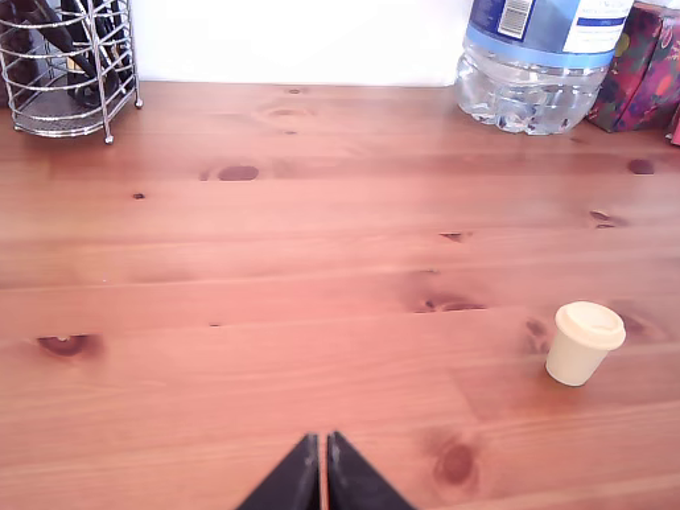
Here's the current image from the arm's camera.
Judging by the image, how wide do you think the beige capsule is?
4.9 cm.

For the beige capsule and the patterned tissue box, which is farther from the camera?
The patterned tissue box.

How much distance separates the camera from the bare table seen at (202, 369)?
34.1 cm.

